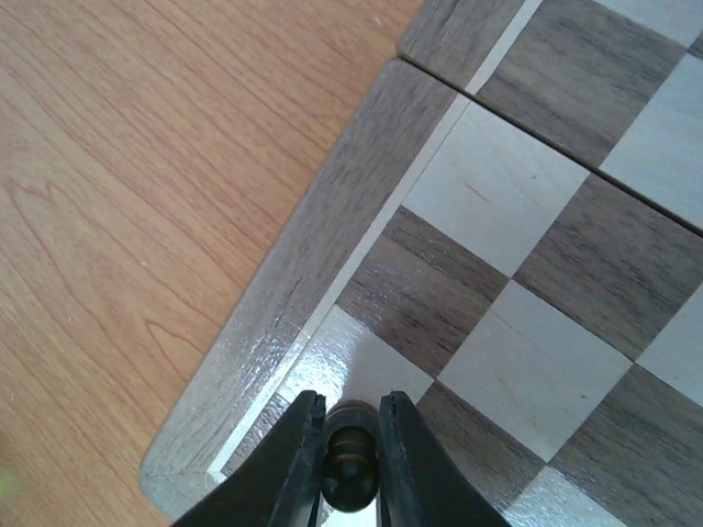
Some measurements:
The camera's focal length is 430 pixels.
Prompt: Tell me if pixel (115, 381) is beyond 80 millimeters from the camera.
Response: Yes

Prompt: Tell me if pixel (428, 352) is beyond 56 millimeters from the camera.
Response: Yes

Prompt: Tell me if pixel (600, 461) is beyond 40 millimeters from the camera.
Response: Yes

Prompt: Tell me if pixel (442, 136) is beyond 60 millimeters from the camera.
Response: Yes

